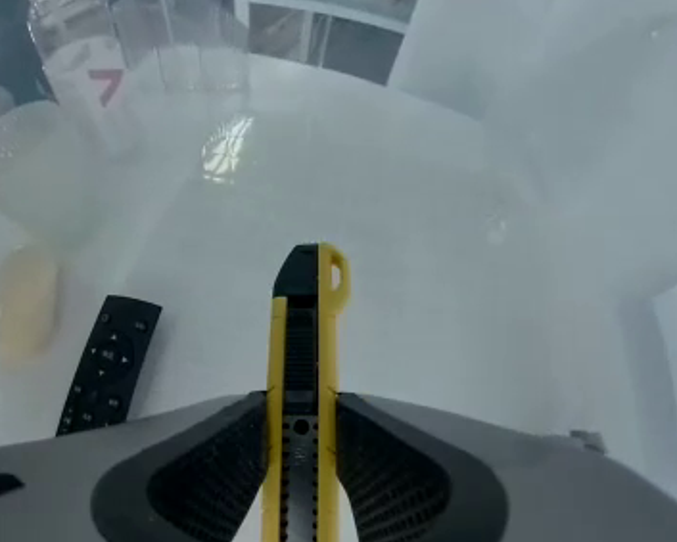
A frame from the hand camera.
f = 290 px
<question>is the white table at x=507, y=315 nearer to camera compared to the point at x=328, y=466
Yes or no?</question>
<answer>no</answer>
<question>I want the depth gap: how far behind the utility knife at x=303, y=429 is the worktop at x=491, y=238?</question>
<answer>19.8 centimetres</answer>
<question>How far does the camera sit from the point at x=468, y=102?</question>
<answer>39.4 centimetres</answer>
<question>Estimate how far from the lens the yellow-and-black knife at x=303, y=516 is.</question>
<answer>9.6 centimetres</answer>
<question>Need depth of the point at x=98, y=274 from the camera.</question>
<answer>19.7 centimetres</answer>
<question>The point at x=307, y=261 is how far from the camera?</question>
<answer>12.8 centimetres</answer>
